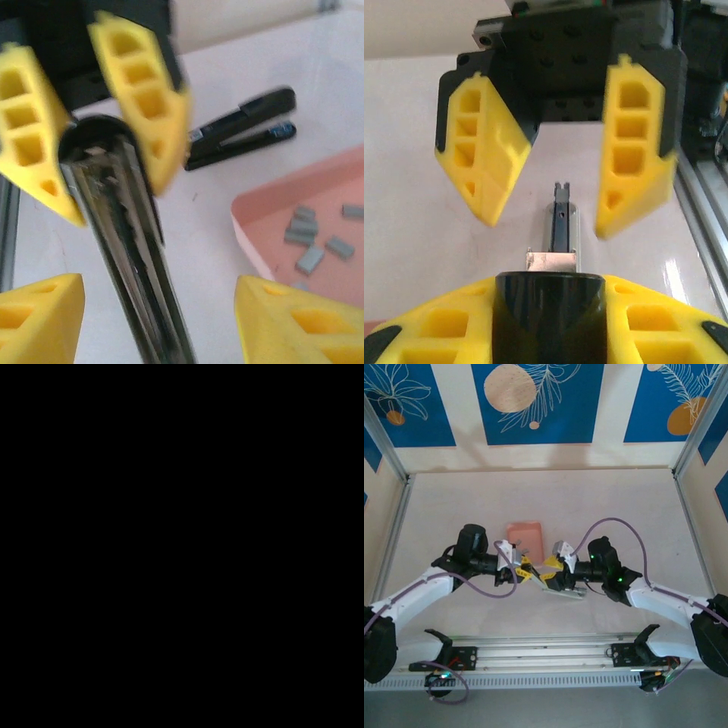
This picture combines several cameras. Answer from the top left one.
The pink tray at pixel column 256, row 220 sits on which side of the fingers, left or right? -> The pink tray at pixel column 256, row 220? right.
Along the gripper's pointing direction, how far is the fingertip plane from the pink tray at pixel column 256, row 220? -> 6.9 in or so.
